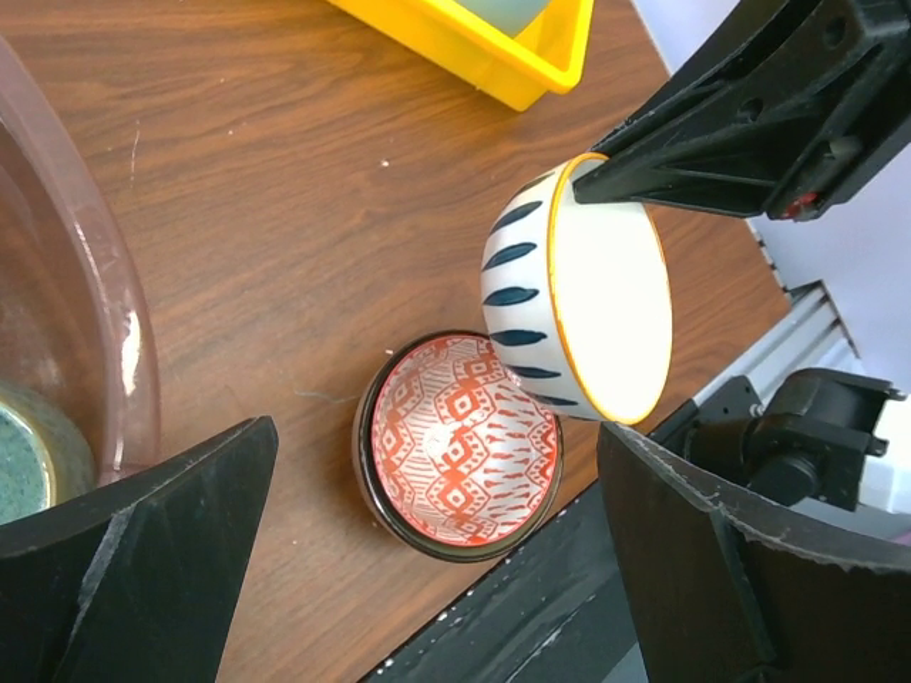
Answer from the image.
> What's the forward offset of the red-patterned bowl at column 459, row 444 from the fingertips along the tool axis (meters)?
0.113 m
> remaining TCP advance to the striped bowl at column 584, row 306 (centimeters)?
9.6 cm
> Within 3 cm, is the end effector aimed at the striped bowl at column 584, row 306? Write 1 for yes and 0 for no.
0
